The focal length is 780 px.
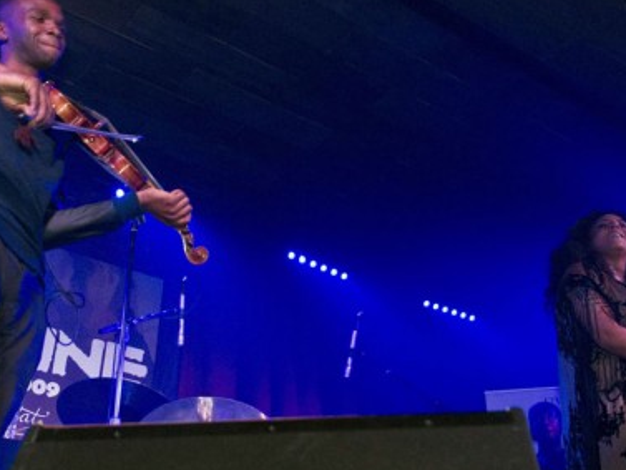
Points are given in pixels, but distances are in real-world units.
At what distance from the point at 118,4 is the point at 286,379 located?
10.4ft

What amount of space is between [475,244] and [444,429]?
17.8 ft

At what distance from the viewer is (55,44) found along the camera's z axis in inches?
98.7

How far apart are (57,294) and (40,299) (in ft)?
11.0

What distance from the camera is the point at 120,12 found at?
408 centimetres

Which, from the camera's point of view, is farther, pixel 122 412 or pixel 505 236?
pixel 505 236

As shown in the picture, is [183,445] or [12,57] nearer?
[183,445]

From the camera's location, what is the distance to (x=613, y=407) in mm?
2394

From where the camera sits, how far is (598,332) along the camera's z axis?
8.11 feet

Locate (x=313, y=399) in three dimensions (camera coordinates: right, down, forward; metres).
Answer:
(0.00, 1.26, 6.10)

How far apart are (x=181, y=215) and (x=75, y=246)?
335 centimetres

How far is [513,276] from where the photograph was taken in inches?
263

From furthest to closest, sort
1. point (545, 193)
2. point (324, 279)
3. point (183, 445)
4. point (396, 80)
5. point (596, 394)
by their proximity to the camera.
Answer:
point (324, 279) → point (545, 193) → point (396, 80) → point (596, 394) → point (183, 445)

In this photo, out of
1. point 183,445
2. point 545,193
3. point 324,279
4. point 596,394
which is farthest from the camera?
point 324,279

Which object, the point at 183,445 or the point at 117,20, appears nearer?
the point at 183,445

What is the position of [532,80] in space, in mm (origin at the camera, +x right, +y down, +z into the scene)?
(1263, -890, 4423)

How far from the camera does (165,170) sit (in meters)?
5.39

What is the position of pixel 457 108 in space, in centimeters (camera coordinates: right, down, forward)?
(87, -76, 467)

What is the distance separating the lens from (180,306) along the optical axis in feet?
18.6

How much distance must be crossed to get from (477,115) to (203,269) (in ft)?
8.12

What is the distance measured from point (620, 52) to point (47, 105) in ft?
10.8

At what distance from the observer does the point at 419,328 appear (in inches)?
283

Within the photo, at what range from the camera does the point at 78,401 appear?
11.6 feet
